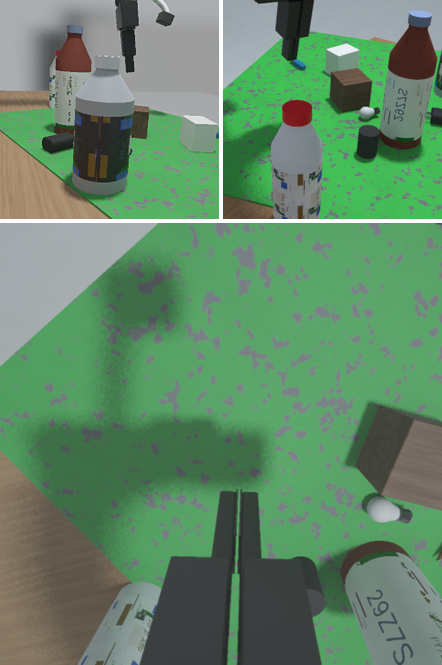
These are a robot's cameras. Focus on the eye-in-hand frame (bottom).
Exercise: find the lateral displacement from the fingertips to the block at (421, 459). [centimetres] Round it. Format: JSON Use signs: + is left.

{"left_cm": -11}

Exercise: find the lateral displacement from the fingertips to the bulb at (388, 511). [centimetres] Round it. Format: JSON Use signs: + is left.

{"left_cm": -12}

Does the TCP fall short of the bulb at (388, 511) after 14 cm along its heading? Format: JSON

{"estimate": false}

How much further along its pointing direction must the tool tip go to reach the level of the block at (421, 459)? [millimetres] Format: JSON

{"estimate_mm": 58}

